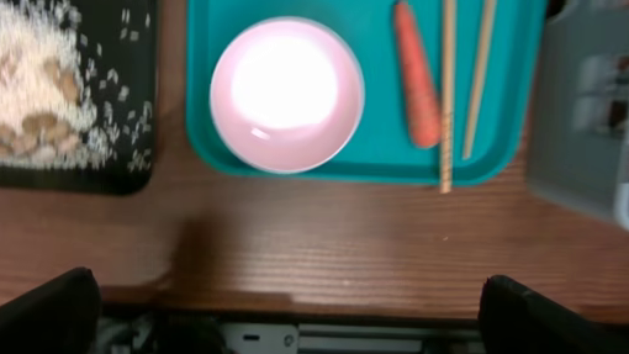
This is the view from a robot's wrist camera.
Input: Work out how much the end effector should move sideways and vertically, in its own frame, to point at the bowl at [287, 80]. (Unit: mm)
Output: 3 mm to the left / 27 mm down
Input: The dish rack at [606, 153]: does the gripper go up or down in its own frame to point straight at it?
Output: down
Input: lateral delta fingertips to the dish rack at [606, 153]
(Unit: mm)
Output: 241 mm to the right
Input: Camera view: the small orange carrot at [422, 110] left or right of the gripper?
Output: right
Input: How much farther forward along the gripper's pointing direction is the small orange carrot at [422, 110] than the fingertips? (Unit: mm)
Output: 253 mm
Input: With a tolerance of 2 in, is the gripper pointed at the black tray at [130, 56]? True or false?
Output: false
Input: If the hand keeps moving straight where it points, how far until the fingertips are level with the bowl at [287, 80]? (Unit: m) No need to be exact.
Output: 0.26 m
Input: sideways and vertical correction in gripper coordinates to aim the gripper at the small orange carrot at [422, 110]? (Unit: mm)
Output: 113 mm to the right / 49 mm down
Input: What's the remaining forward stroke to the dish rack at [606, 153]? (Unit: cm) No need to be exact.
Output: 20 cm
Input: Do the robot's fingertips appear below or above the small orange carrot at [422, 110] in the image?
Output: below
